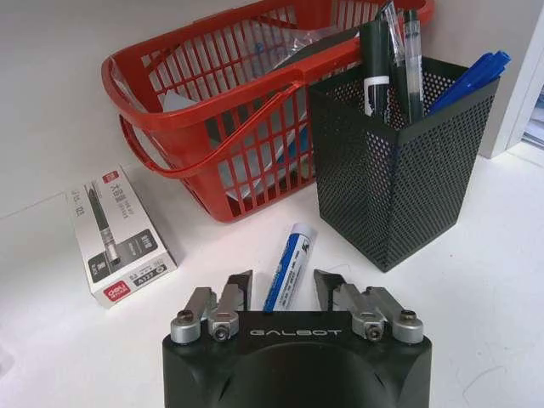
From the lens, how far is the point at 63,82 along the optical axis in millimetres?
306

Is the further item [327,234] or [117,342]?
[327,234]

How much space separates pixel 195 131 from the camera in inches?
7.87

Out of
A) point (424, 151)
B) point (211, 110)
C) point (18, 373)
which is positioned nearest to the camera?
point (424, 151)

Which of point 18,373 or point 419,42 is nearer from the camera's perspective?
point 419,42

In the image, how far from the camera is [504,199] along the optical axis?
9.84 inches

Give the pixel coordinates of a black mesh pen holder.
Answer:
[399, 170]

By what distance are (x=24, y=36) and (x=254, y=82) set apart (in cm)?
22.3

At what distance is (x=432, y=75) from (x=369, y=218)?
0.310 ft

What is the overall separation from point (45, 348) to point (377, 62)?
0.287 metres

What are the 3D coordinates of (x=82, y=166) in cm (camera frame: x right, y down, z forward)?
(-20.1, -4.3, 35.5)

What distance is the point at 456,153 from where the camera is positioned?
7.33 inches

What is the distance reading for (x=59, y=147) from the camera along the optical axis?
33.5 cm

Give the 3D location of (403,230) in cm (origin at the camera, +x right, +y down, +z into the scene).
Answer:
(8.2, 1.5, 20.2)

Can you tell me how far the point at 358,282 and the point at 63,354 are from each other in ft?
0.669

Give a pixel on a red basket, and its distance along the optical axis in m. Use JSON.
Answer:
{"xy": [247, 111], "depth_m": 0.210}

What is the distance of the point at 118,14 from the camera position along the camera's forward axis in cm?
29.8

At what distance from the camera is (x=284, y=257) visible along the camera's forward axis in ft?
0.752

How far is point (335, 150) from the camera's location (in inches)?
7.95
